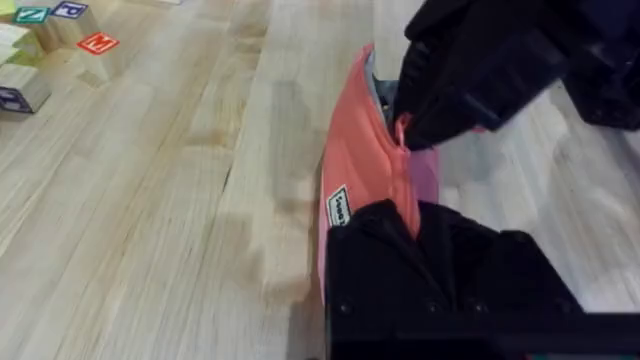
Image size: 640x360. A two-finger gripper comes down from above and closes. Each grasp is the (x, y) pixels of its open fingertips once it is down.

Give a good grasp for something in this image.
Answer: [[59, 75], [148, 55]]

